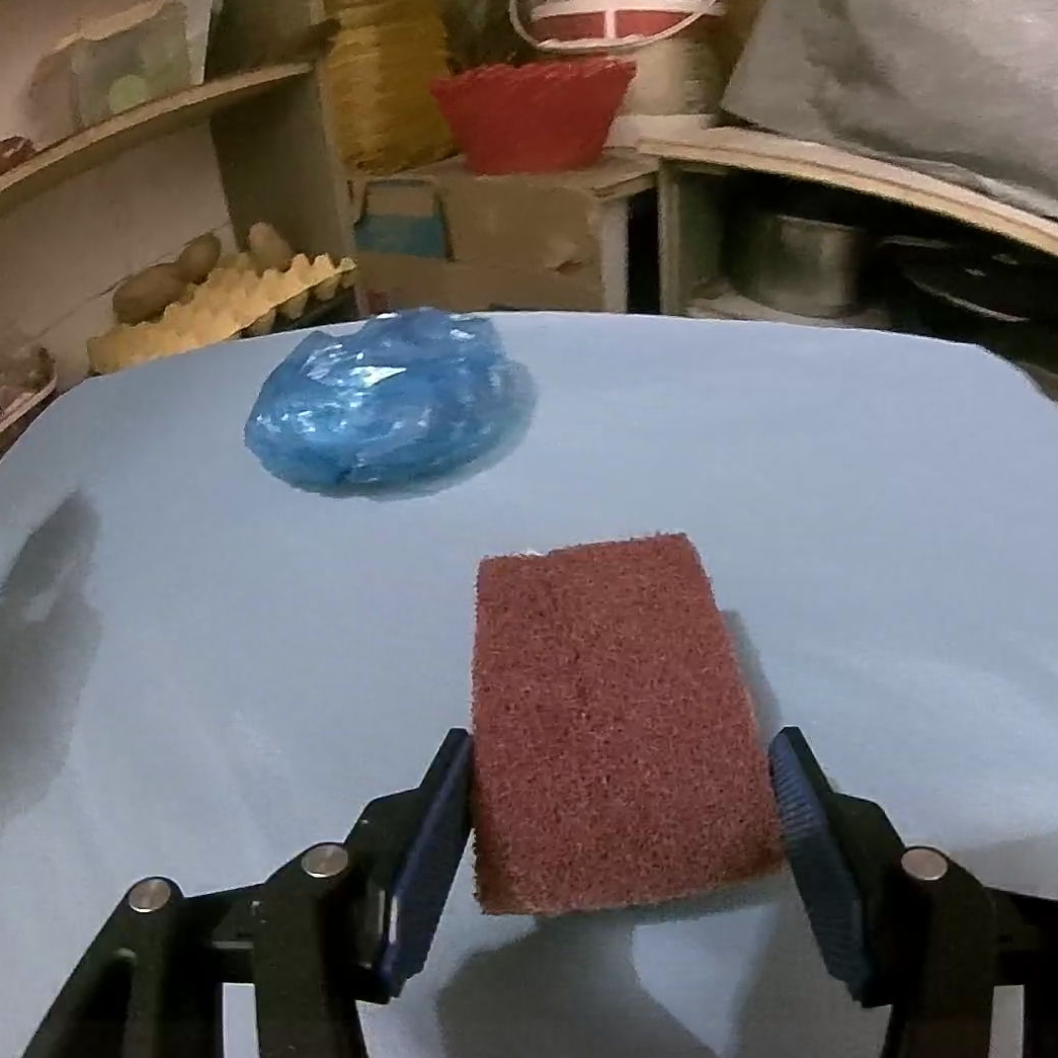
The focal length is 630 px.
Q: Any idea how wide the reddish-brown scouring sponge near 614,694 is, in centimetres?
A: Roughly 5.0 cm.
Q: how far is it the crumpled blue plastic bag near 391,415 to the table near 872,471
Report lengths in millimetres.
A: Roughly 185 mm.
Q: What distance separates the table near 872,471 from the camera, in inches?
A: Roughly 9.1 in.
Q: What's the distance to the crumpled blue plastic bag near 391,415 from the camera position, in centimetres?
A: Roughly 21.4 cm.
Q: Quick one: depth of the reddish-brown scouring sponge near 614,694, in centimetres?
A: Roughly 11.2 cm.
